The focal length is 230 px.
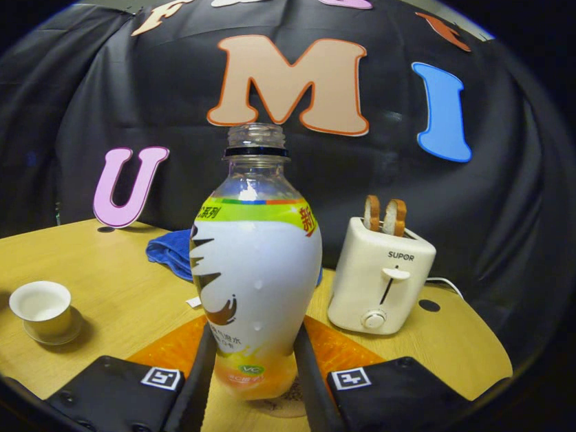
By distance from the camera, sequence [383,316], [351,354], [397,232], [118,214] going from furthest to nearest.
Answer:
[118,214] > [397,232] > [383,316] > [351,354]

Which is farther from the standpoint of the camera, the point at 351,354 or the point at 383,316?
the point at 383,316

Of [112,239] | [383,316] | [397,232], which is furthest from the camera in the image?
[112,239]

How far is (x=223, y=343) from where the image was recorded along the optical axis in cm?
9.1

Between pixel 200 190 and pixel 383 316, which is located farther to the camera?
pixel 200 190

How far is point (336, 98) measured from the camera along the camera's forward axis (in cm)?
46.0

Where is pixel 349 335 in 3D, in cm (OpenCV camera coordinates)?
(10.1, 20.4, 28.5)

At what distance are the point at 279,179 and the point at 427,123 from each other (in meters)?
0.613

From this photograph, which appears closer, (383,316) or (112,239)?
(383,316)

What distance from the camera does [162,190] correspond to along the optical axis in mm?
612

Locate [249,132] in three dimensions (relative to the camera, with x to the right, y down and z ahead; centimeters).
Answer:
(-1.6, -4.3, 9.3)

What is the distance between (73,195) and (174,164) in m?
0.591

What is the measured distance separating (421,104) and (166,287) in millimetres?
784

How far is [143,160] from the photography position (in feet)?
1.943

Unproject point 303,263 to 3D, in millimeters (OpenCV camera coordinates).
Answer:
(7, 22, 87)

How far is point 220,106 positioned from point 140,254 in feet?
1.466

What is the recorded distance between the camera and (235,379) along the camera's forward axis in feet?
0.323

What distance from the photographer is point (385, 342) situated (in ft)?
0.875

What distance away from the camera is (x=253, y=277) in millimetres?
78

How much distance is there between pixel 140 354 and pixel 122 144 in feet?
2.730

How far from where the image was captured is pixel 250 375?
96 mm

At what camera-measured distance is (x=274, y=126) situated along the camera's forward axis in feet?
0.317
